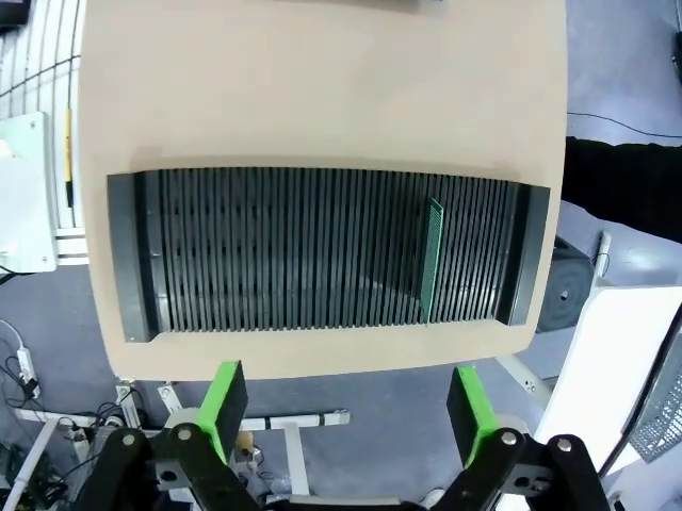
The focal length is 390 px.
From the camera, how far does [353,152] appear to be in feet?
1.302

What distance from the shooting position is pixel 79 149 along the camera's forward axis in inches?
13.09

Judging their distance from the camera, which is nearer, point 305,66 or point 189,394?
point 305,66

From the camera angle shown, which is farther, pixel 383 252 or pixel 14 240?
pixel 14 240

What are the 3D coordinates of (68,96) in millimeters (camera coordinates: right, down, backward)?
(-396, -246, -415)

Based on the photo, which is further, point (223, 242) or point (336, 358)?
point (336, 358)

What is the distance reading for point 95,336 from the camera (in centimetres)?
129.6

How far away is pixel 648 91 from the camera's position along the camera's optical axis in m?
1.379

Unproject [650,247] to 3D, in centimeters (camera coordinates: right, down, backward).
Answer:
(181.5, -10.6, -171.1)

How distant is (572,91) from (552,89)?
127.8 centimetres

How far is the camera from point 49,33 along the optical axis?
1.219ft

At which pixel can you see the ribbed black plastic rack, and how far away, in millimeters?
(265, 261), 391 millimeters

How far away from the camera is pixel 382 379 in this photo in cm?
159.6

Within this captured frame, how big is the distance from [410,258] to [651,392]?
770mm

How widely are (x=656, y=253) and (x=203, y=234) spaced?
2466 millimetres

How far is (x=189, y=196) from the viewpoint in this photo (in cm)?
35.5

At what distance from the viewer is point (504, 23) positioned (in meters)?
0.372

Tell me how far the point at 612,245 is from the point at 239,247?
1.964 meters
